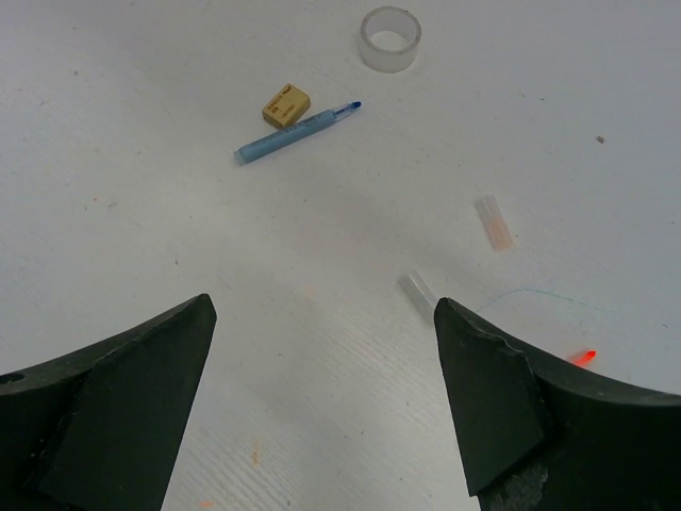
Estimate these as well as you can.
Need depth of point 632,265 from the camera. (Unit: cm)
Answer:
29.4 centimetres
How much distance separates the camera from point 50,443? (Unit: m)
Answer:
0.067 metres
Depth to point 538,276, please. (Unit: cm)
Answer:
29.0 centimetres
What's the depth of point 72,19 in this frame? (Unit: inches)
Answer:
13.7 inches
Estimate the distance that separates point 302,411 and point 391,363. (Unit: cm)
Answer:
6.3 centimetres
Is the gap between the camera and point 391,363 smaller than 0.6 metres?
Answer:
yep
